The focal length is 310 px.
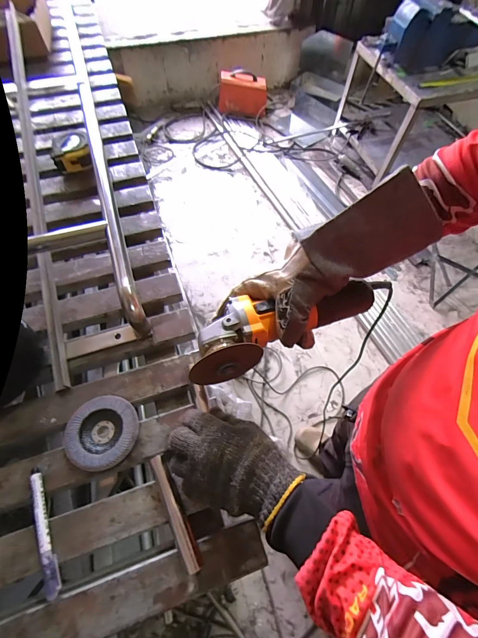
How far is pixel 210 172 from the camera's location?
1846 mm

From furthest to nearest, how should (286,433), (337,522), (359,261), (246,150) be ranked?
(246,150)
(286,433)
(359,261)
(337,522)

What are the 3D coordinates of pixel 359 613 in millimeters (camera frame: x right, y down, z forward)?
(91, 223, 236)

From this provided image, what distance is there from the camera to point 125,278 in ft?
1.395

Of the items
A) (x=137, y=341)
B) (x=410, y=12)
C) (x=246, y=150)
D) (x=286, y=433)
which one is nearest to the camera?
(x=137, y=341)

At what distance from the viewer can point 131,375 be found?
1.455 ft

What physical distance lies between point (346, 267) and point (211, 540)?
0.353m

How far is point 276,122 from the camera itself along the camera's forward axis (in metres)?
2.069

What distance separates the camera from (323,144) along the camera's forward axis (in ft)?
6.485

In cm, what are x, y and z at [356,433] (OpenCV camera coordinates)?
(18.6, 18.1, 49.3)

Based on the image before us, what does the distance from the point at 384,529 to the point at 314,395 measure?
2.879ft

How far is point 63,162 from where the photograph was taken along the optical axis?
60.1 centimetres

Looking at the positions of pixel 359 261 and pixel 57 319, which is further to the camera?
pixel 57 319

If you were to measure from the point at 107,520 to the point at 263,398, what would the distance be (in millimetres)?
924

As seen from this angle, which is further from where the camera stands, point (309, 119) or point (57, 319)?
point (309, 119)

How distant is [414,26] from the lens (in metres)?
1.314

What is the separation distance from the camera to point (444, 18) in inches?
52.09

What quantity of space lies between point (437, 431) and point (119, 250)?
17.07 inches

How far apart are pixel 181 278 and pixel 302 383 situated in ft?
2.412

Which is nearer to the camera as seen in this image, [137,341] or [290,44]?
[137,341]

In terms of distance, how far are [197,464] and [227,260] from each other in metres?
1.312

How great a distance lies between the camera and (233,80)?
6.396 feet

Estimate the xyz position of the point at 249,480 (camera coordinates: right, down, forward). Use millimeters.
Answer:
(10, 165, 319)
